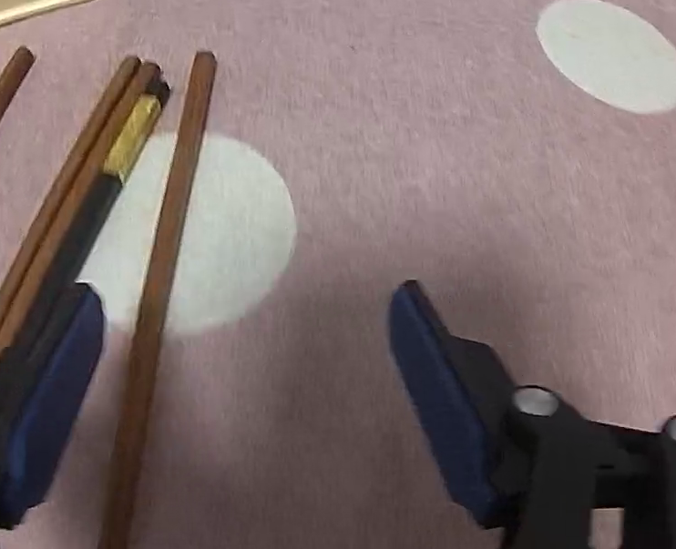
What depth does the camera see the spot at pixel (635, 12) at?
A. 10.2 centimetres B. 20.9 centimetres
B

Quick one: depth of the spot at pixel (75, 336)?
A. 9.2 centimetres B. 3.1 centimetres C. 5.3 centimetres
A

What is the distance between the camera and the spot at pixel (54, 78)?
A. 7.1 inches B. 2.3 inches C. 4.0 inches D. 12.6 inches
A

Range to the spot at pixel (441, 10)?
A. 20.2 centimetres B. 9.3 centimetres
A

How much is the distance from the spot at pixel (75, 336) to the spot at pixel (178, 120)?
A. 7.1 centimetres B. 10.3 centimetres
B

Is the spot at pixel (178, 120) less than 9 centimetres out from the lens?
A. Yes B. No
B

